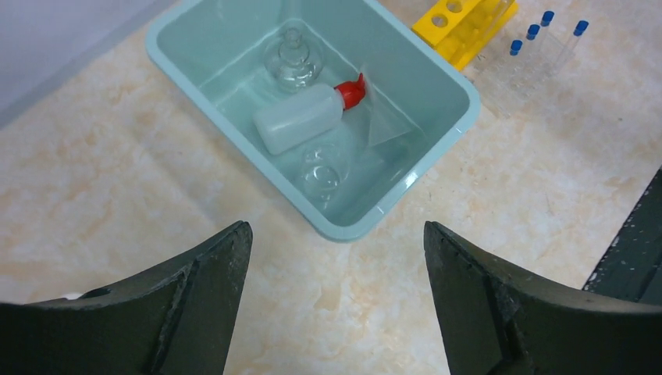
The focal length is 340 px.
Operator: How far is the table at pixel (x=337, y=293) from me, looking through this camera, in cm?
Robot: Roughly 41.6 cm from the viewpoint.
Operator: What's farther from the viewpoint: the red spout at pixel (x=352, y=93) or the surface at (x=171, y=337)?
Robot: I think the red spout at pixel (x=352, y=93).
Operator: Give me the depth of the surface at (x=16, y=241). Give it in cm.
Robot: It's about 40.2 cm away.
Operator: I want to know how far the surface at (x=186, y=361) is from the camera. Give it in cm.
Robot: 8.7 cm.
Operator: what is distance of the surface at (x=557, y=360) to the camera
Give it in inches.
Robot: The surface at (x=557, y=360) sits about 2.4 in away.
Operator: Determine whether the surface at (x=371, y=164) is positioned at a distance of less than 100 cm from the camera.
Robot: Yes
